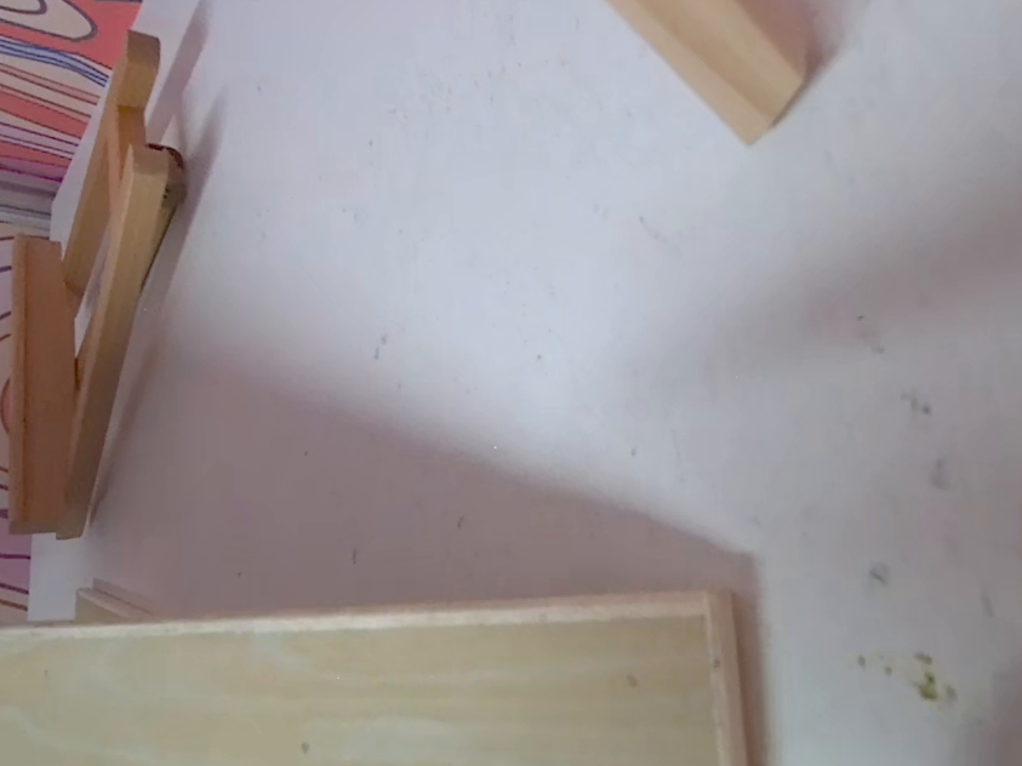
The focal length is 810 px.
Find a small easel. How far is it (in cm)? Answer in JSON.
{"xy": [63, 452], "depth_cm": 49.5}
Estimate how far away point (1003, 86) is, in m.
0.110
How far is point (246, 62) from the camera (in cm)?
36.3
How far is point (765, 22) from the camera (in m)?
0.125
